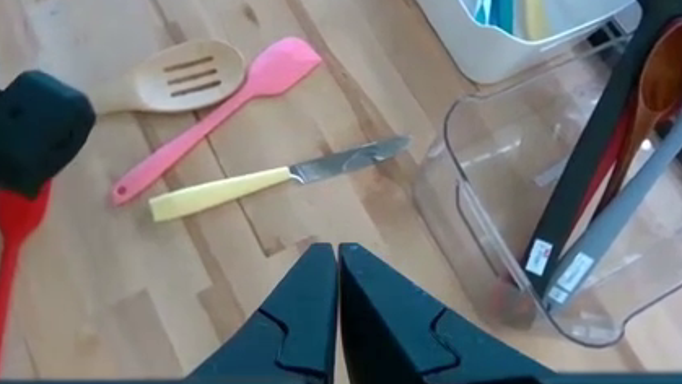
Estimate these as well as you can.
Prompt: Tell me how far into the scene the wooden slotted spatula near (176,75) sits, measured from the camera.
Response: 16.8 inches or so.

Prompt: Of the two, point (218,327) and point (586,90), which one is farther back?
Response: The more distant is point (586,90).

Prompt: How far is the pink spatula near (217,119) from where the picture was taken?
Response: Somewhere near 16.5 inches.

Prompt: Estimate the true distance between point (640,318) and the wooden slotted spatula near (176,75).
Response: I get 16.5 inches.

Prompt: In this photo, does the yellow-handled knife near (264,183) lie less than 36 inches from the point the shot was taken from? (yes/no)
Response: Yes.

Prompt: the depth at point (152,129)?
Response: Its depth is about 16.2 inches.

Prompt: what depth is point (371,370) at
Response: 3.3 inches, roughly.

